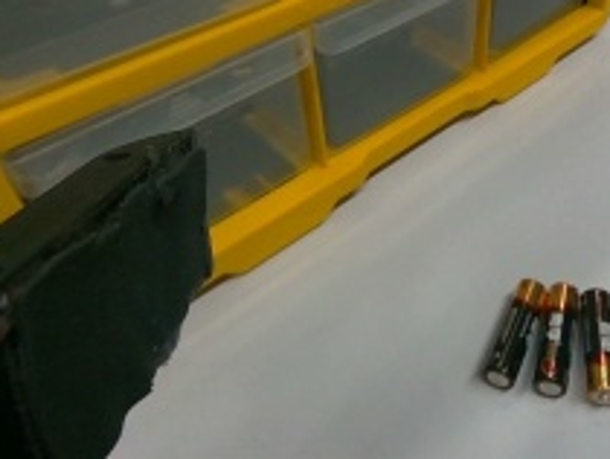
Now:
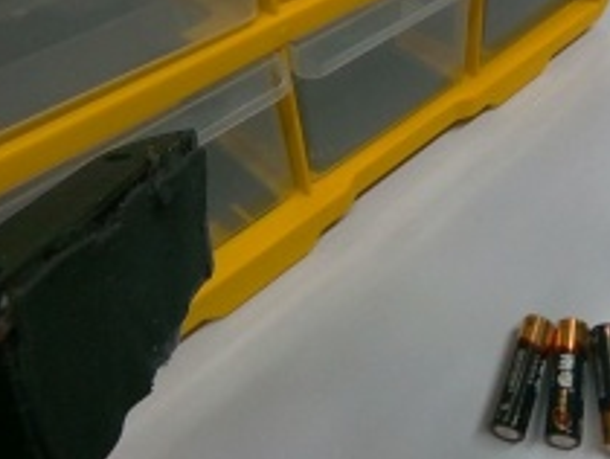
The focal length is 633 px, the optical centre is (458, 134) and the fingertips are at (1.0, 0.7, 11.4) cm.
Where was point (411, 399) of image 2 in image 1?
[411, 349]
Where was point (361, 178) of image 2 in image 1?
[374, 157]
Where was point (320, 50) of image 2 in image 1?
[340, 30]
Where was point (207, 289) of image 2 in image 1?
[228, 245]
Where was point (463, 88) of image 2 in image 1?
[471, 82]
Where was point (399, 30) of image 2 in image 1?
[412, 16]
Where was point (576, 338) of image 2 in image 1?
[567, 300]
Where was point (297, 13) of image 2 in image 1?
out of view
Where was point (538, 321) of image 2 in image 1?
[532, 284]
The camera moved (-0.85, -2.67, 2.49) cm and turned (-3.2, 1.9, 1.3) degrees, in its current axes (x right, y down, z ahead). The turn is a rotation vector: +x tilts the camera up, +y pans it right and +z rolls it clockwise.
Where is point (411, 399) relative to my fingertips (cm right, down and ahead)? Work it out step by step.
Same point in image 1: (411, 349)
Lens distortion: small
Without the rotation = (411, 349) rotated by (3.2, -1.9, -1.3) degrees = (395, 312)
Shift in y = 312 - 399 = -87 px
Pixels from centre = 312 - 134 = 178 px
Depth = (focal length × move down - pixels from centre × move ahead) / shift = (633 × (-2.67) - 178 × 2.49) / (-87) = (-1690.11 - 443.22) / (-87) = -2133.33 / (-87) = 24.5 cm
Right of the camera = (x - centre x) × depth / focal length = (411 - 458) × 24.5 / 633 = -1.8 cm
Down from the camera = (y - centre y) × depth / focal length = (399 - 134) × 24.5 / 633 = 10.3 cm
Offset = (right, down, depth) - fingertips = (-1.8, 10.3, 24.5) - (1.0, 0.7, 11.4) = (-2.8, 9.6, 13.1) cm
Is that point where the fingertips would close? no
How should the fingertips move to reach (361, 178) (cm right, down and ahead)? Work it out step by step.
Same point in image 1: (374, 157)
Lens distortion: small
Without the rotation = (374, 157) rotated by (3.2, -1.9, -1.3) degrees = (353, 124)
Shift in y = 124 - 178 = -54 px
Pixels from centre = 124 - 134 = -10 px
Depth = (focal length × move down - pixels from centre × move ahead) / shift = (633 × (-2.67) - (-10) × 2.49) / (-54) = (-1690.11 - (-24.9)) / (-54) = -1665.21 / (-54) = 30.8 cm
Right of the camera = (x - centre x) × depth / focal length = (361 - 458) × 30.8 / 633 = -4.7 cm
Down from the camera = (y - centre y) × depth / focal length = (178 - 134) × 30.8 / 633 = 2.1 cm
Offset = (right, down, depth) - fingertips = (-4.7, 2.1, 30.8) - (1.0, 0.7, 11.4) = (-5.7, 1.4, 19.4) cm
Is that point where the fingertips would close? no
